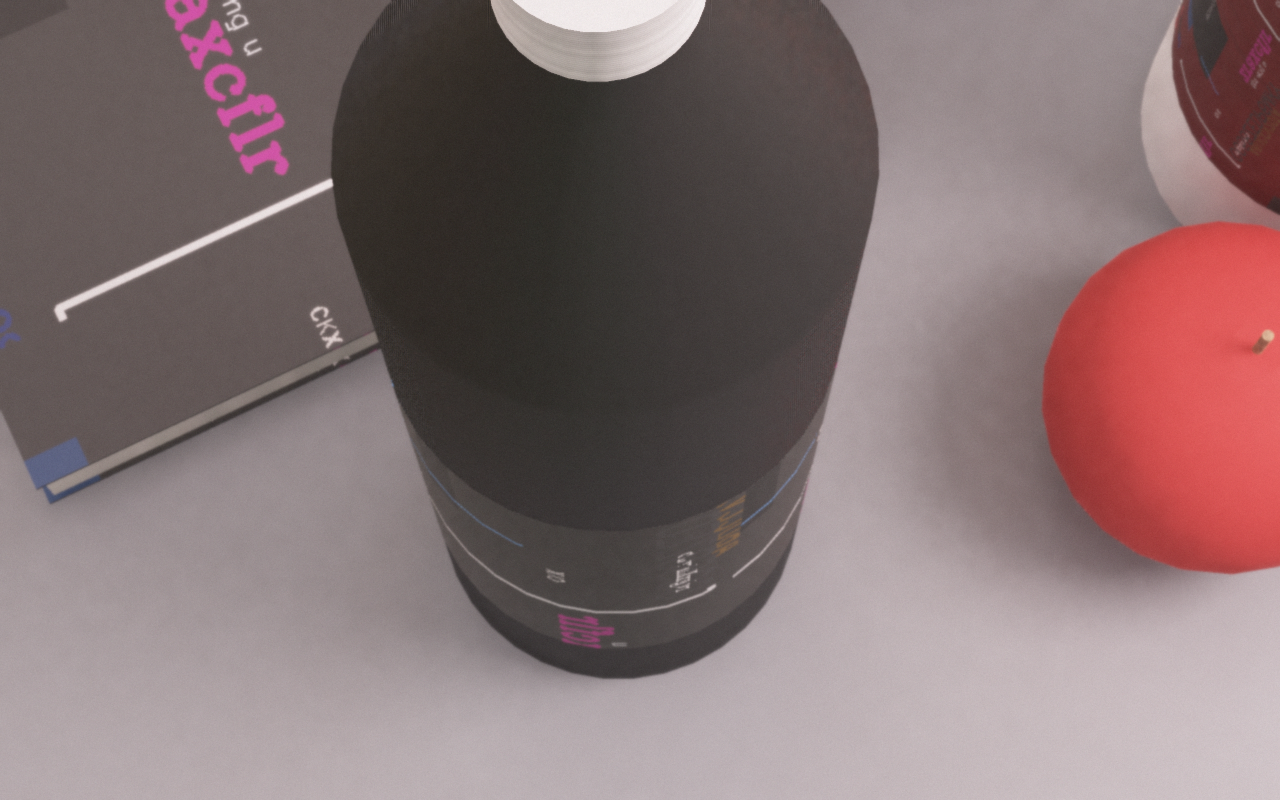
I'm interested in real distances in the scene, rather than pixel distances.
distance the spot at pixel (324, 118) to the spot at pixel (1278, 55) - 23.7 cm.
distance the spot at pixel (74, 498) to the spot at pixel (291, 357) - 6.5 cm.
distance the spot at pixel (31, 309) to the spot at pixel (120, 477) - 4.7 cm.
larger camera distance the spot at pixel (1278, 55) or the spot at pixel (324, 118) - The spot at pixel (324, 118).
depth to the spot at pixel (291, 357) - 62.6 cm.
